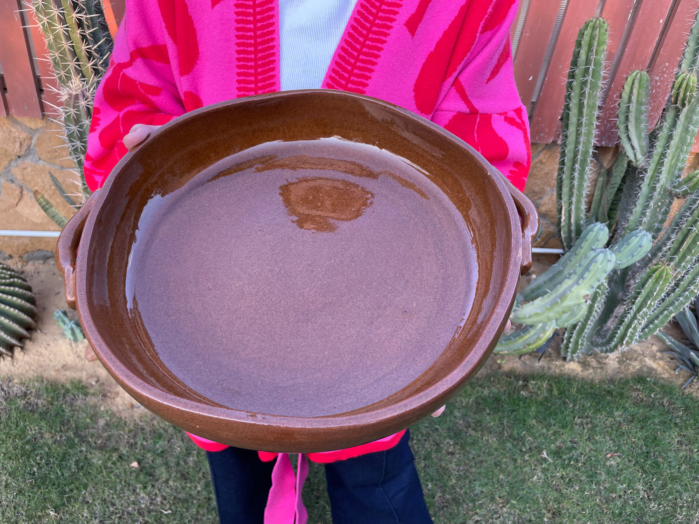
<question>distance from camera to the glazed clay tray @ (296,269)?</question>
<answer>61.9 cm</answer>
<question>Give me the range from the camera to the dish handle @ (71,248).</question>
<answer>56.9 cm</answer>
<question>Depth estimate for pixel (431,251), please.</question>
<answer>61.9 cm</answer>
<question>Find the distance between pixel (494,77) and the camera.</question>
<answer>75.9 cm</answer>
